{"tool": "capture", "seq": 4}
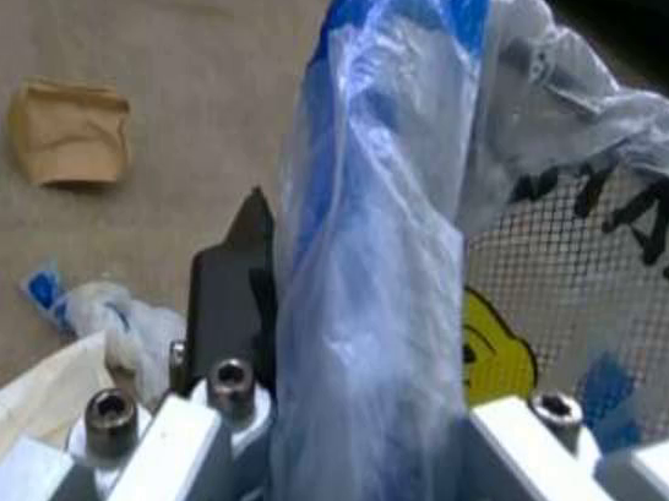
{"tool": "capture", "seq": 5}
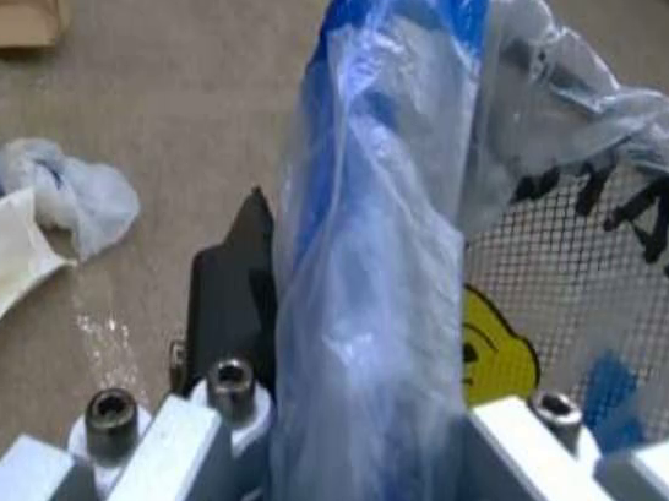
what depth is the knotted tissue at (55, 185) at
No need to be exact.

I'd say 53 centimetres.

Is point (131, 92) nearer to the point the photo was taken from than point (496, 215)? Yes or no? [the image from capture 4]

no

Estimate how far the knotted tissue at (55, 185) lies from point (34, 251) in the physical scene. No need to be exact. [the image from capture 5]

Around 6 centimetres.

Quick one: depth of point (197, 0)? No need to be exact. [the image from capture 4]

Somewhere near 130 centimetres.

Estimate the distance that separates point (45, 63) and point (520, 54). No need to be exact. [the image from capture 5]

68 centimetres or so.

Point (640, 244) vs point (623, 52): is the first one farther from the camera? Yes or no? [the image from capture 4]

no

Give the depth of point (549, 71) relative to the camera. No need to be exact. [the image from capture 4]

Roughly 18 centimetres from the viewpoint.

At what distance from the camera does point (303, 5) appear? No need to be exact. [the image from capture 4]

153 centimetres from the camera.

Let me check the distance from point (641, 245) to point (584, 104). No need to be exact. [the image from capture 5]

Close to 4 centimetres.

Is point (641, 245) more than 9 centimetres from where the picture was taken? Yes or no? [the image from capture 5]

yes

